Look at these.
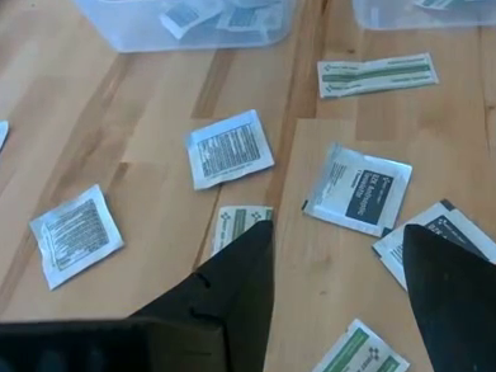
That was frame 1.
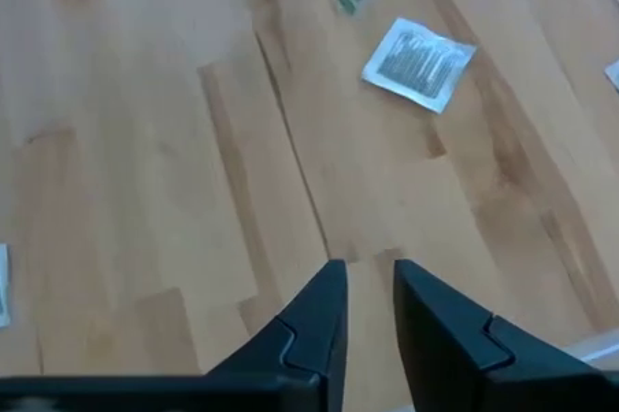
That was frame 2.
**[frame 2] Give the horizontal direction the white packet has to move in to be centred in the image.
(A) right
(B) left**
(B)

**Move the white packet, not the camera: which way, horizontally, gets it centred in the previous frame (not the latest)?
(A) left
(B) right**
(B)

